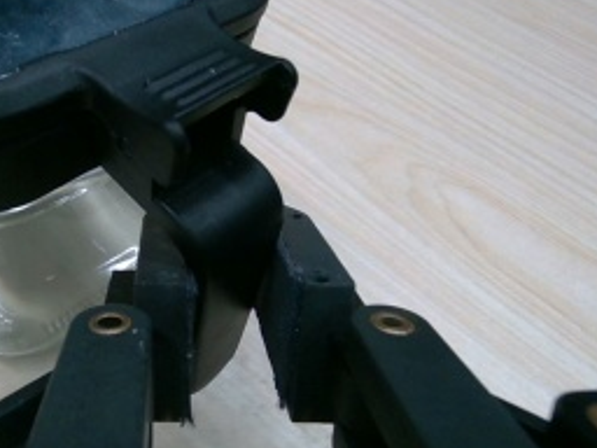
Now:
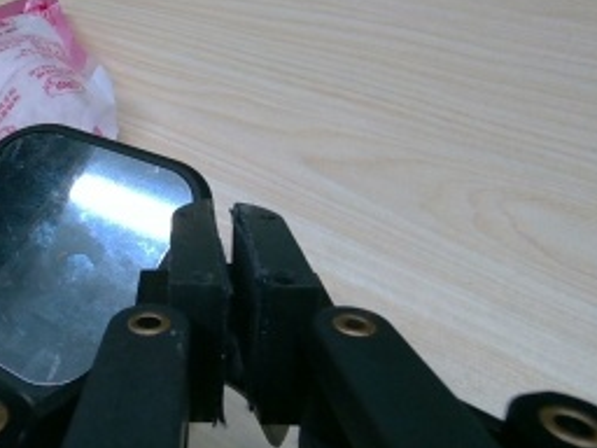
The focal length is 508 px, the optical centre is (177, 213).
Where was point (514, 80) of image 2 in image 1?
[472, 68]
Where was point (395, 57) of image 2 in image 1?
[359, 10]
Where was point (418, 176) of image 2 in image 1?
[358, 133]
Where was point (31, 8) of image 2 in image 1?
out of view
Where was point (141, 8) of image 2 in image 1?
out of view
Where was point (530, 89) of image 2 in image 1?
[486, 82]
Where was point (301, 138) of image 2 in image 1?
hidden
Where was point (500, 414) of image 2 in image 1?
hidden
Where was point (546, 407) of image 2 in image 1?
on the gripper
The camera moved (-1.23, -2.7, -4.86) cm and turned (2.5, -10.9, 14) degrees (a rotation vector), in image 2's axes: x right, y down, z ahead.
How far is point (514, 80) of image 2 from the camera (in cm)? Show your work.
In image 1: (472, 68)
Lens distortion: small
With the camera's turn undone = (472, 68) rotated by (-2.5, 10.9, -14) degrees = (562, -14)
Shift in y = -14 - 80 = -94 px
Pixels from centre = -14 - 213 = -227 px
Depth = (focal length · move down - pixels from centre · move ahead) / shift = (508 · (-2.7) - (-227) · (-4.86)) / (-94) = (-1371.6 - 1103.22) / (-94) = -2474.82 / (-94) = 26.3 cm
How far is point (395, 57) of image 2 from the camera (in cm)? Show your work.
In image 1: (359, 10)
Lens distortion: small
With the camera's turn undone = (359, 10) rotated by (-2.5, 10.9, -14) degrees = (414, -32)
Shift in y = -32 - 57 = -89 px
Pixels from centre = -32 - 213 = -245 px
Depth = (focal length · move down - pixels from centre · move ahead) / shift = (508 · (-2.7) - (-245) · (-4.86)) / (-89) = (-1371.6 - 1190.7) / (-89) = -2562.3 / (-89) = 28.8 cm
